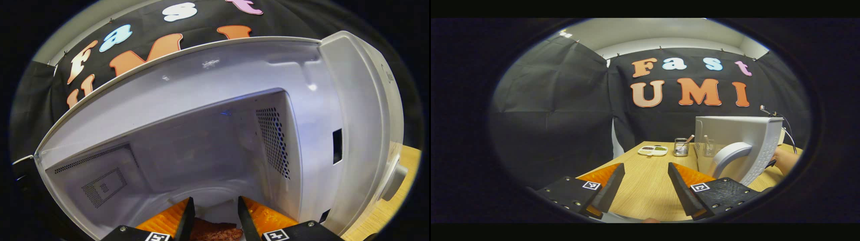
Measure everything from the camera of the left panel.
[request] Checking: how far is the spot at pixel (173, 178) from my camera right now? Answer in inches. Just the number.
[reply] 9.6
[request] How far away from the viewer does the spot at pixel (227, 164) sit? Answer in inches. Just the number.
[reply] 9.4
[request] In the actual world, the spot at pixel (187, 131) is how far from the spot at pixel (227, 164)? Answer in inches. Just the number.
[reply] 3.9
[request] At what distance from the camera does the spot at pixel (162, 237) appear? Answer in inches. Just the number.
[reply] 1.9
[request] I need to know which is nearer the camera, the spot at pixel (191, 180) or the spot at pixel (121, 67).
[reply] spot at pixel (191, 180)
